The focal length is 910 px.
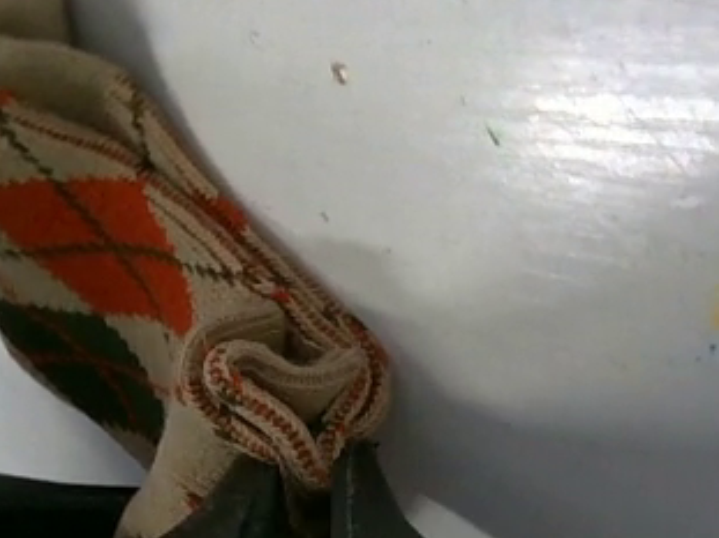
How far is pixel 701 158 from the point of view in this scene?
92mm

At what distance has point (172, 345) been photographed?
0.539 feet

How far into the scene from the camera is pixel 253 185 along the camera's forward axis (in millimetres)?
145

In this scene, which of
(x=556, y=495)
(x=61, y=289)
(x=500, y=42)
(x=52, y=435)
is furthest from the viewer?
(x=52, y=435)

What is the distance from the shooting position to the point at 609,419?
0.114 m

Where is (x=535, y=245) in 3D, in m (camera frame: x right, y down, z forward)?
(0.021, -0.003, 0.111)

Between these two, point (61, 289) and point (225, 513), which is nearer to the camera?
point (225, 513)

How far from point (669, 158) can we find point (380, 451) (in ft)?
0.244

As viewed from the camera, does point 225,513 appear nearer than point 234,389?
Yes

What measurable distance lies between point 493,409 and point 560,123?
1.73 inches

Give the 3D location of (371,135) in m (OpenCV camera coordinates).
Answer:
(0.001, -0.018, 0.123)

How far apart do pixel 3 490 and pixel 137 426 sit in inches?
1.15

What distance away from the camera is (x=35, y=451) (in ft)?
0.903

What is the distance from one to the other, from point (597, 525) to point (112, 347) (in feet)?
0.326

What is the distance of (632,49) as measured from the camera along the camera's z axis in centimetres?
9.3

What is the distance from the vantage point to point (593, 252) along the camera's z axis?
0.106 metres

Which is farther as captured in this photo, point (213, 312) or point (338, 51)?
point (213, 312)

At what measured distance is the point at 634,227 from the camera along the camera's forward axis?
10.1 centimetres

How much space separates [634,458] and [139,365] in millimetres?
99

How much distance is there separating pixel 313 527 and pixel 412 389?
2.6cm

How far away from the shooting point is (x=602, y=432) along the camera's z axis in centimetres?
11.5

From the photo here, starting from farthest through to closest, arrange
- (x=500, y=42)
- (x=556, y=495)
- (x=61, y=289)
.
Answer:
(x=61, y=289) > (x=556, y=495) > (x=500, y=42)

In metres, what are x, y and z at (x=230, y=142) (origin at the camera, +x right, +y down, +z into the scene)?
(-0.020, -0.020, 0.145)
